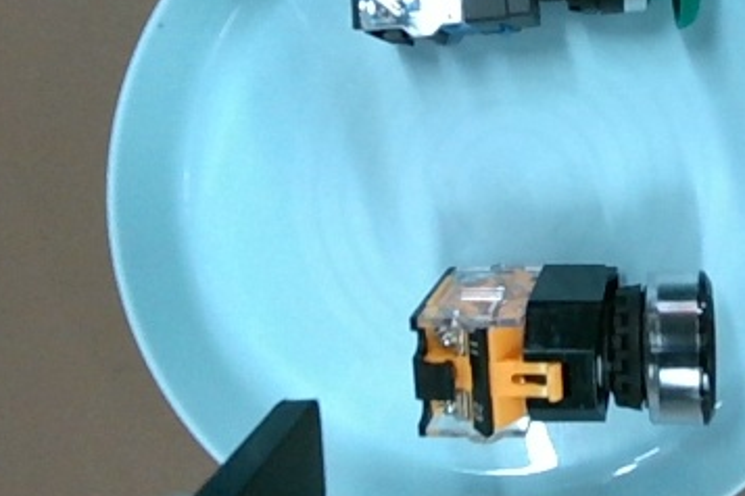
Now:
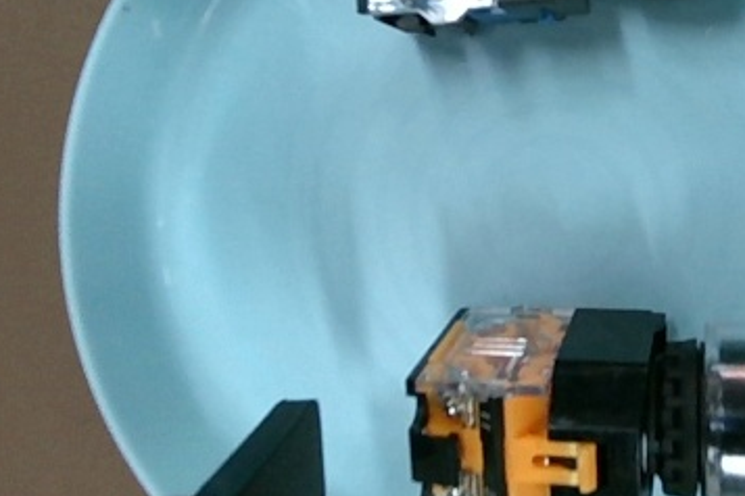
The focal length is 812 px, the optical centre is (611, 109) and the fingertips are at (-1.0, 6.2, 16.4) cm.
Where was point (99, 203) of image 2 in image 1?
[139, 186]
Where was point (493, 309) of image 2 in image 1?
[476, 267]
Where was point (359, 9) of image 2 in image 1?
[354, 25]
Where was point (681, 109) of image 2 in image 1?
[616, 103]
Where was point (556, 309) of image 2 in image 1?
[527, 266]
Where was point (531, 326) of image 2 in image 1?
[507, 278]
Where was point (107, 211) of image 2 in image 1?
[146, 193]
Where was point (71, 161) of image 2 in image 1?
[116, 152]
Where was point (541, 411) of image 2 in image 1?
[518, 339]
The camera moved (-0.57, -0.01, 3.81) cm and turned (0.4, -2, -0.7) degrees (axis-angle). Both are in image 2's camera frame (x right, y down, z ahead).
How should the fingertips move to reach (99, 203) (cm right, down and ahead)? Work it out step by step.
Same point in image 1: (139, 186)
Lens distortion: small
Without the rotation = (139, 186) rotated by (-0.4, 2, 0.7) degrees = (175, 185)
Shift in x = 175 − 99 = 76 px
Pixels from centre = 175 − 611 = -436 px
Depth = (focal length × move right − pixels from centre × move ahead) ÷ shift = (812 × (-0.57) − (-436) × 3.81) ÷ 76 = (-462.84 − (-1661.16)) ÷ 76 = 1198.32 ÷ 76 = 15.8 cm
Right of the camera ≈ -10.1 cm
Down from the camera ≈ 1.9 cm
Offset = (right, down, depth) − fingertips = (-10.1, 1.9, 15.8) − (-1.0, 6.2, 16.4) = (-9.1, -4.3, -0.6) cm
Between the fingers? no
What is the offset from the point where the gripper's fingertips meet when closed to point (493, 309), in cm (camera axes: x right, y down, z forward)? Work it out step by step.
Same point in image 1: (476, 267)
Lens distortion: small
Without the rotation = (476, 267) rotated by (-0.4, 2, 0.7) degrees = (503, 271)
Shift in y = 271 − 309 = -38 px
Pixels from centre = 271 − 109 = 162 px
Depth = (focal length × move down − pixels from centre × move ahead) ÷ shift = (812 × (-0.01) − 162 × 3.81) ÷ (-38) = (-8.12 − 617.22) ÷ (-38) = -625.34 ÷ (-38) = 16.5 cm
Right of the camera = (x − centre x) × depth ÷ focal length = (493 − 611) × 16.5 ÷ 812 = -2.4 cm
Down from the camera = (y − centre y) × depth ÷ focal length = (309 − 109) × 16.5 ÷ 812 = 4.1 cm
Offset = (right, down, depth) − fingertips = (-2.4, 4.1, 16.5) − (-1.0, 6.2, 16.4) = (-1.4, -2.1, 0.1) cm
Between the fingers? no
